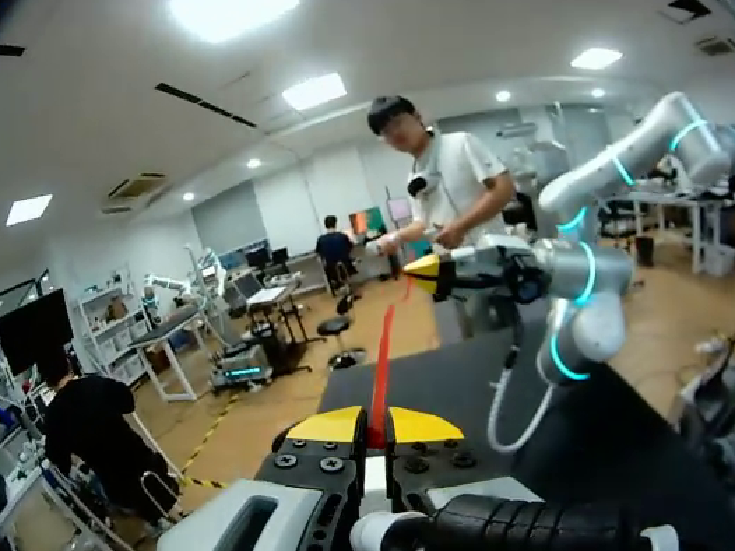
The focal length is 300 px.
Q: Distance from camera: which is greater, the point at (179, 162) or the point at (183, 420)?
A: the point at (179, 162)
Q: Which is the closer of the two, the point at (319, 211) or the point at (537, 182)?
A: the point at (537, 182)
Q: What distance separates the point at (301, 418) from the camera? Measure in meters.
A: 1.91 metres
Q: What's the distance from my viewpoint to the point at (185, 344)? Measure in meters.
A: 4.61 metres
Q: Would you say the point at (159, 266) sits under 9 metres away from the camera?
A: yes
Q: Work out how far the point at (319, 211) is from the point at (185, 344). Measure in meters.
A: 3.50 metres
